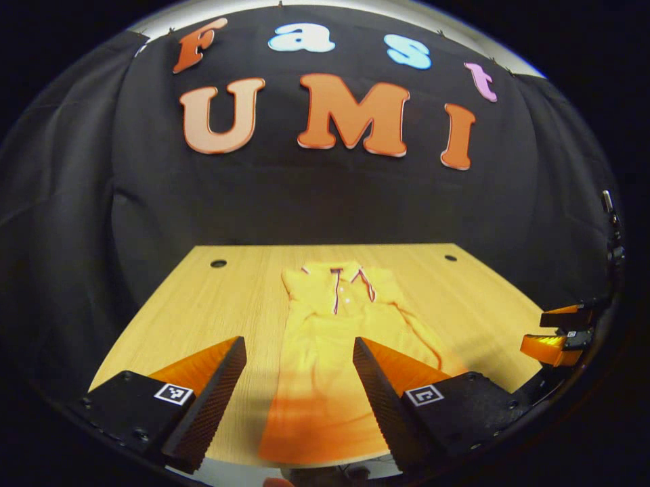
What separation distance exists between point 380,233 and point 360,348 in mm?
767

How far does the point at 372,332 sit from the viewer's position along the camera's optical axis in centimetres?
33.4

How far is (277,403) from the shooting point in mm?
192

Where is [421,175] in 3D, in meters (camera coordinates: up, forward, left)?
(0.287, 0.723, -0.368)

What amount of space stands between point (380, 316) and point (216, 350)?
332 millimetres

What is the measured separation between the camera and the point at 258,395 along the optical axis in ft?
0.66

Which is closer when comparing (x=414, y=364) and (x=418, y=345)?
(x=414, y=364)

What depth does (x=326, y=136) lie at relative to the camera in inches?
25.54

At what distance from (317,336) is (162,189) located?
2.632 ft

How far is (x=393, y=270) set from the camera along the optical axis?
22.36 inches

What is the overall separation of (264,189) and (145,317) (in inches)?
23.09

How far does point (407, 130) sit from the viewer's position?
641 millimetres

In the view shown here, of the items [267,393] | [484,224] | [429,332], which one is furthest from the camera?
[484,224]

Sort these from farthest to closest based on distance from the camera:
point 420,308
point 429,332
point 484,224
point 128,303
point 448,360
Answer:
point 484,224 → point 128,303 → point 420,308 → point 429,332 → point 448,360

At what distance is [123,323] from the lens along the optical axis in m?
0.53

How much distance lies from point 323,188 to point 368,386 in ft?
2.36

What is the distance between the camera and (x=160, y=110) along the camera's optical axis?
0.48 m

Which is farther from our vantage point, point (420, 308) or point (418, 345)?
point (420, 308)

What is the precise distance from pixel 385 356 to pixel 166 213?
35.69 inches

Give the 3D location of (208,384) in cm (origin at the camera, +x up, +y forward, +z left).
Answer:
(-7.2, 6.7, 5.0)

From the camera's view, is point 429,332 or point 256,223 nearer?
point 429,332

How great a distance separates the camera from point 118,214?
0.63 meters

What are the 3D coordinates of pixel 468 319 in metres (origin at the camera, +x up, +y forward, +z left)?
(-0.173, 0.350, -0.303)
